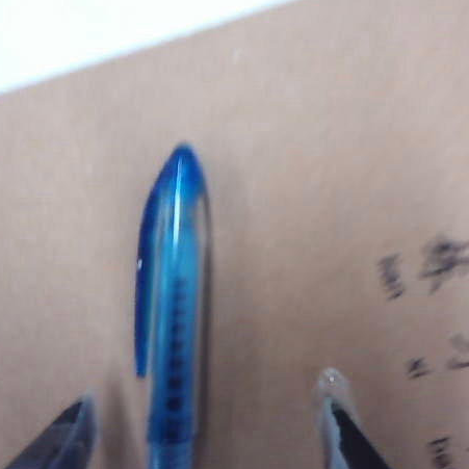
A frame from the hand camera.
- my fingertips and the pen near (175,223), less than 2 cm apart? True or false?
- False.
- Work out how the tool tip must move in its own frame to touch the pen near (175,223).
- Left 0.8 cm, then up 2.2 cm, then forward 3.4 cm.
